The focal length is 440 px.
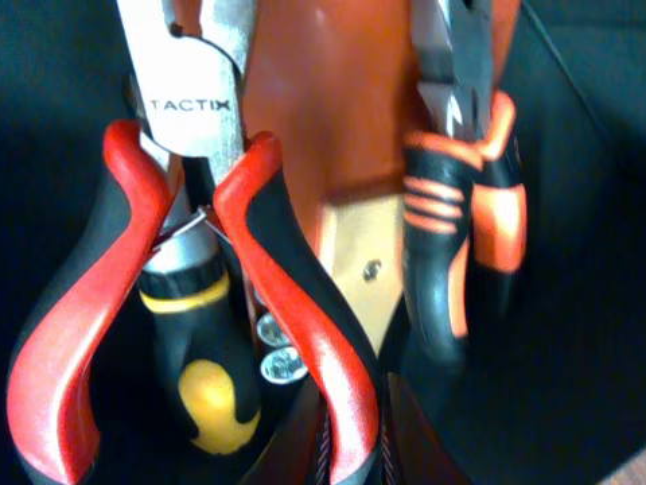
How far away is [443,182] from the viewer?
10.6cm

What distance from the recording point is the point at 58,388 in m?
0.08

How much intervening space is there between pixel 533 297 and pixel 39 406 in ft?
0.48

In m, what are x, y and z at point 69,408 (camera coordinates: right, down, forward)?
(-0.045, 0.030, 0.081)

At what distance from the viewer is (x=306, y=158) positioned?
4.20 inches

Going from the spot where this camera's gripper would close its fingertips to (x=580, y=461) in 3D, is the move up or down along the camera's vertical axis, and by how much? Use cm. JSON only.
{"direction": "down", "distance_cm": 2.8}

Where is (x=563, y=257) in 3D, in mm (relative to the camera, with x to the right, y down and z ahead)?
(88, 6, 153)

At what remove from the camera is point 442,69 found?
98mm

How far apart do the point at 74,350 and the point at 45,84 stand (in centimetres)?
7.1

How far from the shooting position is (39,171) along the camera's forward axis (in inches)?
4.76

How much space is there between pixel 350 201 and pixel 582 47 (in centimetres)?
7.8

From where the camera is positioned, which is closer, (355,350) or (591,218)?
(355,350)

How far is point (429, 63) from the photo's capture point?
0.10 metres

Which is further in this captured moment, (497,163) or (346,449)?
(497,163)

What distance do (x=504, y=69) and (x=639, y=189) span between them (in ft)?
0.22

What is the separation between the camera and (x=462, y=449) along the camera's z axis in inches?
5.56

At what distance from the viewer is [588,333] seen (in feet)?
0.44

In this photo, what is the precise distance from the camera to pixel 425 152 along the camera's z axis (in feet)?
0.35

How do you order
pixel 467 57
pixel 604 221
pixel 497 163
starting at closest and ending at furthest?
pixel 467 57 → pixel 497 163 → pixel 604 221

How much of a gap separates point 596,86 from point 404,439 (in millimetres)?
119

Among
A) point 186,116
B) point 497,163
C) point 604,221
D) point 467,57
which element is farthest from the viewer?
point 604,221

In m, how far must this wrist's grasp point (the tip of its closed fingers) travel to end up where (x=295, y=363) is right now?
0.05

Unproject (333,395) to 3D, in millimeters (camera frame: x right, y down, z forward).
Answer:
(2, 28, 79)

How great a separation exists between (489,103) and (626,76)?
42 mm

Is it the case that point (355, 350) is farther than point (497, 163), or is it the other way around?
point (497, 163)

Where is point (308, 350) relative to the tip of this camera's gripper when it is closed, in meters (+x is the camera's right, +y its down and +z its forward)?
(-0.009, -0.015, -0.017)

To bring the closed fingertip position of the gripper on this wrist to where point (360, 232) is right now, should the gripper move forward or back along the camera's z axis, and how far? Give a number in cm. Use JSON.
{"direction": "forward", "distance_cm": 2.4}
